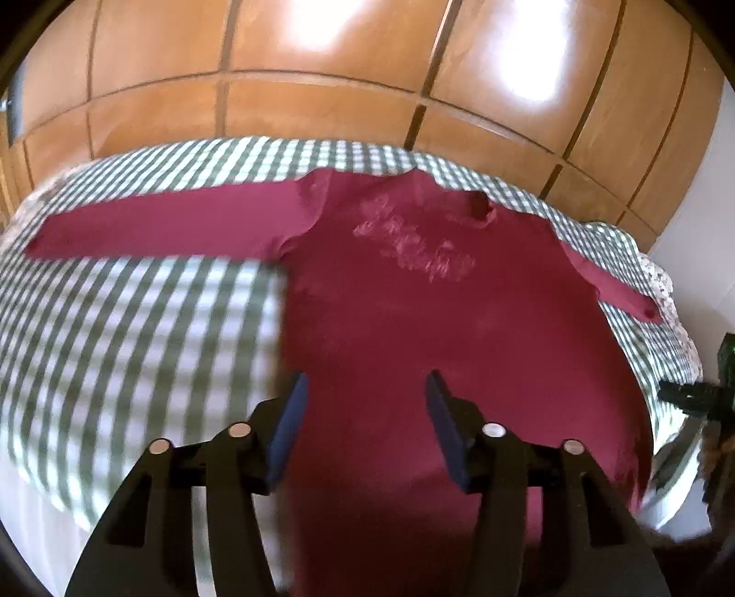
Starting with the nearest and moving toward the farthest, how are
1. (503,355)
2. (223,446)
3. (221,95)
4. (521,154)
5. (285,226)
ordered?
(223,446)
(503,355)
(285,226)
(221,95)
(521,154)

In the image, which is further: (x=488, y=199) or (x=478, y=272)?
(x=488, y=199)

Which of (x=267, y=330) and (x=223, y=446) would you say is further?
(x=267, y=330)

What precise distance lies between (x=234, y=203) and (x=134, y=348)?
0.204 m

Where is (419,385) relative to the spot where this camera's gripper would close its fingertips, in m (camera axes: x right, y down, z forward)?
(0.038, 0.021, 0.069)

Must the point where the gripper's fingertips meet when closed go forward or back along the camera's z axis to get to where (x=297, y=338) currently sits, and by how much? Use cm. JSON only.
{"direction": "forward", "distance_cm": 7.3}

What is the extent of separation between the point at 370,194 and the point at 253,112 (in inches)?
13.36

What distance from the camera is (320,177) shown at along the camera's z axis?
0.335 m

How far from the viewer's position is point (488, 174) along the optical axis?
0.579 m

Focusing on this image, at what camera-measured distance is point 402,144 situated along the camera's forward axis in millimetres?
520

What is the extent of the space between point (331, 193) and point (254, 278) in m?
0.153

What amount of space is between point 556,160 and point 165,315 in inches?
32.85

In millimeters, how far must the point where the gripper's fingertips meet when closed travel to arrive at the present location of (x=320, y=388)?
63

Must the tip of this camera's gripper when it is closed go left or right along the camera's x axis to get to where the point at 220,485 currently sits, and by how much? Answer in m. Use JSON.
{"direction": "left", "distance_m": 0.036}

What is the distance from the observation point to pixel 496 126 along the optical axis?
1.578ft

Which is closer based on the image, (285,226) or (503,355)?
(503,355)

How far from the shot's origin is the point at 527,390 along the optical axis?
0.215 meters

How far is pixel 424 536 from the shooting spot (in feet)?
0.431

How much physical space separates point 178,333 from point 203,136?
0.490 meters

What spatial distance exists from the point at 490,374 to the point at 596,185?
2.653ft

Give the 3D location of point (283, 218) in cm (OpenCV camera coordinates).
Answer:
(-9.1, -9.9, 28.8)

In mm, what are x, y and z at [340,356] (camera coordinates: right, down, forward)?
(-19, 33, 200)

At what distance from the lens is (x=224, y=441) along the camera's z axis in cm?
7.0

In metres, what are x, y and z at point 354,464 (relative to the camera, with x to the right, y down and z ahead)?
(-0.008, 0.095, 0.156)

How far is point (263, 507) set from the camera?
0.126 meters

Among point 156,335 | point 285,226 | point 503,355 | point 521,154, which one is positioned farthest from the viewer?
point 521,154

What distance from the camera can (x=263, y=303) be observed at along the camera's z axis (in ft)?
0.729
